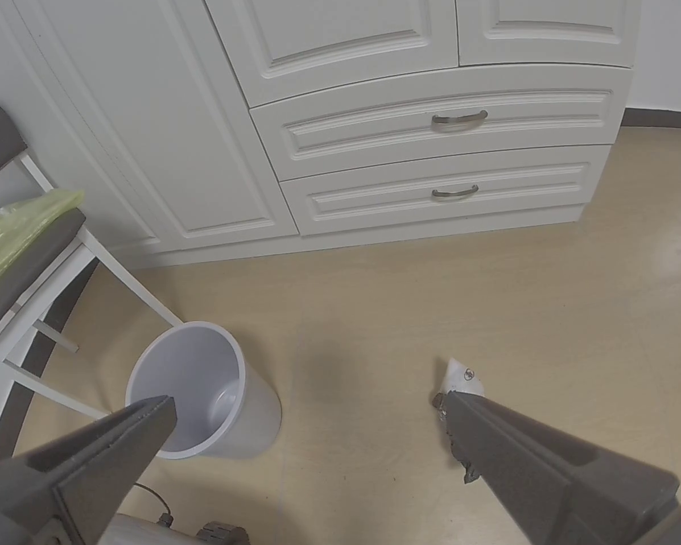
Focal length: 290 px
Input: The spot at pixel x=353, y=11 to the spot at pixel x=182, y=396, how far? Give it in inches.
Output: 30.4 inches
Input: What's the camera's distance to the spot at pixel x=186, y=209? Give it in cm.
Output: 71.4 centimetres
